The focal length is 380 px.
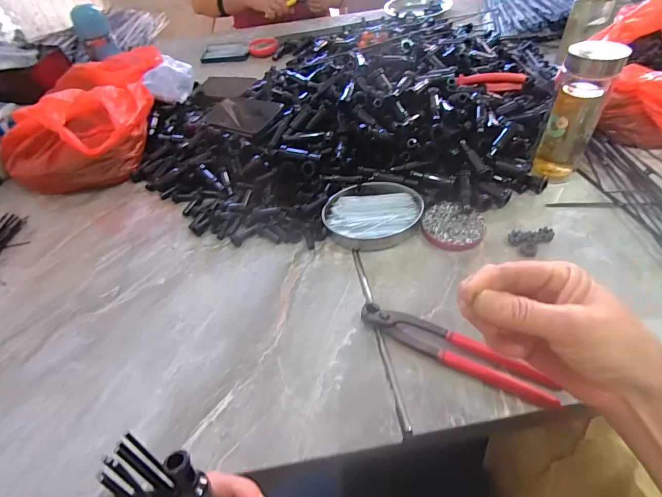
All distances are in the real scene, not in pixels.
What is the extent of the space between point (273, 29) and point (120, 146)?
719 mm

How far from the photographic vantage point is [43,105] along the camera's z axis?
0.56m

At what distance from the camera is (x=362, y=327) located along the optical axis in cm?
42.9

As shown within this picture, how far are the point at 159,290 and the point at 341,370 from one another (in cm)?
25.8

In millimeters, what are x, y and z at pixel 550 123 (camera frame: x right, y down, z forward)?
(302, -171, 529)

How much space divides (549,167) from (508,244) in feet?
0.56

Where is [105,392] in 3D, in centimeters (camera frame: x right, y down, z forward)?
(-23.8, 15.2, 39.9)

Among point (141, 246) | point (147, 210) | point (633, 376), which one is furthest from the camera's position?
point (147, 210)

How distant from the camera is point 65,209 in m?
0.62

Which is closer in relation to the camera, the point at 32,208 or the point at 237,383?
the point at 237,383

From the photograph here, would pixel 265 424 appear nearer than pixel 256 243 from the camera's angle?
Yes

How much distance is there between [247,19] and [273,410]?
3.967 ft

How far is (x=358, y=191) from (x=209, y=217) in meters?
0.22

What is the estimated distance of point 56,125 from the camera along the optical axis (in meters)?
0.54

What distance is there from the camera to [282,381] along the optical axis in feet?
1.28

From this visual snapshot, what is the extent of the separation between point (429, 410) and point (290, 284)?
0.21 m

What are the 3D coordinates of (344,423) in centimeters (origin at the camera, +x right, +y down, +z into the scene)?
(1.3, 16.5, 36.1)

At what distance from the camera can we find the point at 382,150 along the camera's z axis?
0.59m

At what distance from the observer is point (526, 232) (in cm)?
49.4

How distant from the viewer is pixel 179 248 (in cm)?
53.3

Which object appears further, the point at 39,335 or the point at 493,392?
the point at 39,335

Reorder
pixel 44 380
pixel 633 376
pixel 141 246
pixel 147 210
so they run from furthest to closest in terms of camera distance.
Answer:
pixel 147 210
pixel 141 246
pixel 44 380
pixel 633 376

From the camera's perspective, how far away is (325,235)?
52.6cm
